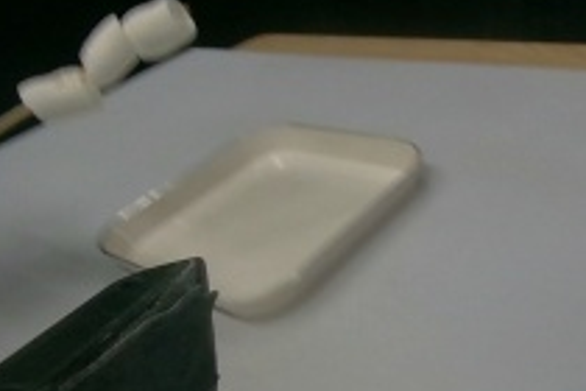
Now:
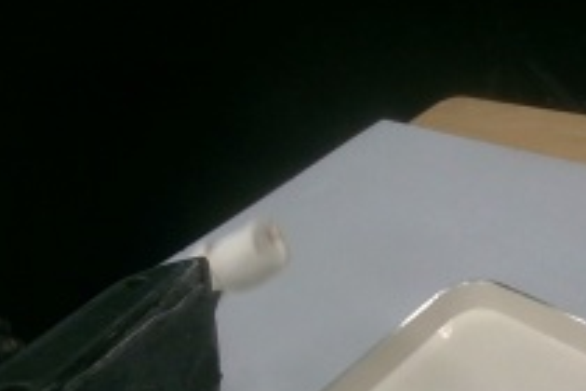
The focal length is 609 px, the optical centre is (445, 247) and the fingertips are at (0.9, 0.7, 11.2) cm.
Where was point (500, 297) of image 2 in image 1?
[300, 138]
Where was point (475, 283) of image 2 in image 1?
[276, 129]
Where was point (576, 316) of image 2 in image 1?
[364, 137]
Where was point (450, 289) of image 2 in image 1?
[250, 134]
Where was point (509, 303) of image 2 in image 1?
[308, 141]
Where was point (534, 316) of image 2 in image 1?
[331, 147]
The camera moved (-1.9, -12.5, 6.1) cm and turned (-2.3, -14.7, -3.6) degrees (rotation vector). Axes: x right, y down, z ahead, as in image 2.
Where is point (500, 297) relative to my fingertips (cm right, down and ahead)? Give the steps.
Match in image 1: (300, 138)
Lens distortion: small
With the camera's turn undone = (300, 138) rotated by (2.3, 14.7, 3.6) degrees = (466, 112)
Disparity in y = 112 - 297 = -185 px
Pixels from centre = 112 - 247 = -135 px
Depth = (focal length * move down - pixels from centre * move ahead) / disparity = (609 * (-12.5) - (-135) * 6.1) / (-185) = (-7612.5 - (-823.5)) / (-185) = -6789 / (-185) = 36.7 cm
Right of the camera = (x - centre x) * depth / focal length = (500 - 445) * 36.7 / 609 = 3.3 cm
Down from the camera = (y - centre y) * depth / focal length = (297 - 247) * 36.7 / 609 = 3.0 cm
From the fingertips = (right, down, depth) - fingertips = (3.3, 3.0, 36.7) - (0.9, 0.7, 11.2) = (2.4, 2.3, 25.5) cm
Between the fingers? no
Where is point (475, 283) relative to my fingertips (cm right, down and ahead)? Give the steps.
Match in image 1: (276, 129)
Lens distortion: small
With the camera's turn undone = (276, 129) rotated by (2.3, 14.7, 3.6) degrees = (444, 103)
Disparity in y = 103 - 283 = -180 px
Pixels from centre = 103 - 247 = -144 px
Depth = (focal length * move down - pixels from centre * move ahead) / disparity = (609 * (-12.5) - (-144) * 6.1) / (-180) = (-7612.5 - (-878.4)) / (-180) = -6734.1 / (-180) = 37.4 cm
Right of the camera = (x - centre x) * depth / focal length = (475 - 445) * 37.4 / 609 = 1.8 cm
Down from the camera = (y - centre y) * depth / focal length = (283 - 247) * 37.4 / 609 = 2.2 cm
From the fingertips = (right, down, depth) - fingertips = (1.8, 2.2, 37.4) - (0.9, 0.7, 11.2) = (0.9, 1.5, 26.2) cm
Between the fingers? no
